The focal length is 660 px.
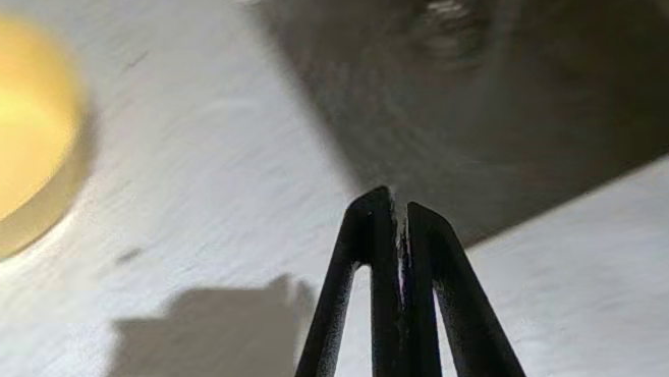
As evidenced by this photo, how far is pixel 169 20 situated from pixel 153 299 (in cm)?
16.1

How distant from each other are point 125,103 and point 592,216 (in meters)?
0.248

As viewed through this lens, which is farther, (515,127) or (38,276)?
(515,127)

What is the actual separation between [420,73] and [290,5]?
0.503ft

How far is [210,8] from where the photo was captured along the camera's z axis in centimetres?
38.6

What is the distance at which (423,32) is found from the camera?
26.91 inches

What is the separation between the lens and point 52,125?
0.335 meters

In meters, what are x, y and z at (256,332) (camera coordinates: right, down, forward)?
(-0.036, 0.067, 0.305)

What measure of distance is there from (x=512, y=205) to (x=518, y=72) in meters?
0.151

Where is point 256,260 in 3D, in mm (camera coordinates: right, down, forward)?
(-38, 35, 323)

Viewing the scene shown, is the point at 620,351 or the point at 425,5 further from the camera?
the point at 425,5

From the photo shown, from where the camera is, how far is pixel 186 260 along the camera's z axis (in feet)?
1.048

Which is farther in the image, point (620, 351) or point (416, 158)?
point (416, 158)

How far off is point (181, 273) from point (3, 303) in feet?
0.271

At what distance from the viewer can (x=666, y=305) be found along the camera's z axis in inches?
12.57

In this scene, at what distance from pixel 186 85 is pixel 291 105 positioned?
0.187 feet

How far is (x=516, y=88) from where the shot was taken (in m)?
0.649

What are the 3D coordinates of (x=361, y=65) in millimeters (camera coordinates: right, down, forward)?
(27, -118, 660)

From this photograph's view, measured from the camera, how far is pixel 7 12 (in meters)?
0.372

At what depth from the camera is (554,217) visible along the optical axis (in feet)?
1.118

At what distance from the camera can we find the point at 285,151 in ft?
1.141
